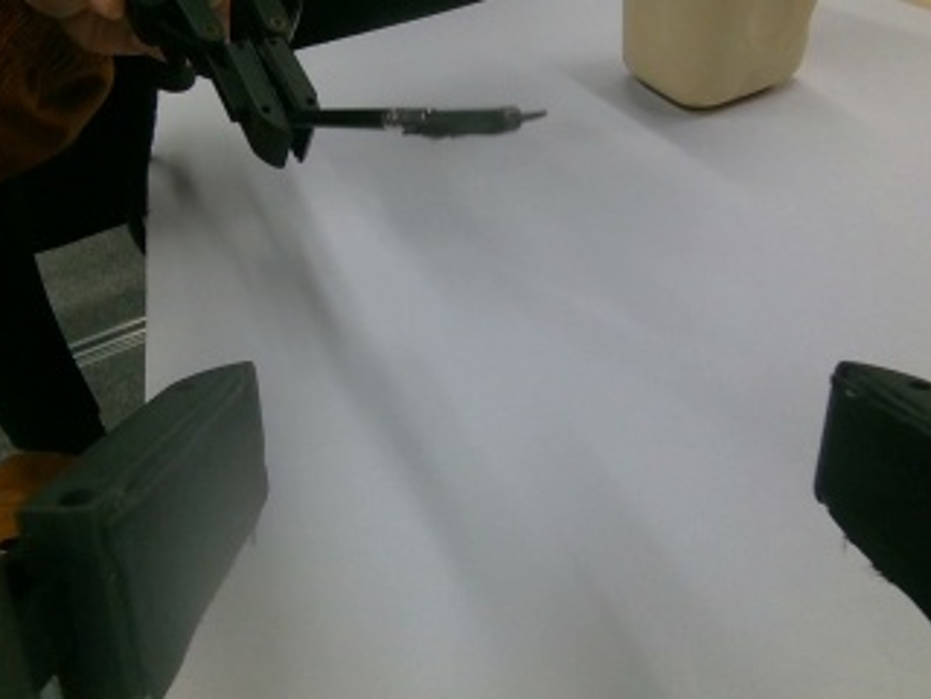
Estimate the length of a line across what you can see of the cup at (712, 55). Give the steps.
True size: about 9.8 cm
Edge pixels: (624, 55), (804, 55)
Size in pixels = 804 - 624 = 180 px
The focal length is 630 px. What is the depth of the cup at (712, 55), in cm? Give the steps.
Distance = focal length * true size / size in pixels = 630 * 9.8 / 180 = 34.3 cm
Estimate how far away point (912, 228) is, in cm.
26.4
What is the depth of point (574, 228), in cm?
29.7
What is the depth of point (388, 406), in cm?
23.7
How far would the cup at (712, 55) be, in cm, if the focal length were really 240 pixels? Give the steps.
Distance = focal length * true size / size in pixels = 240 * 9.8 / 180 = 13.1 cm
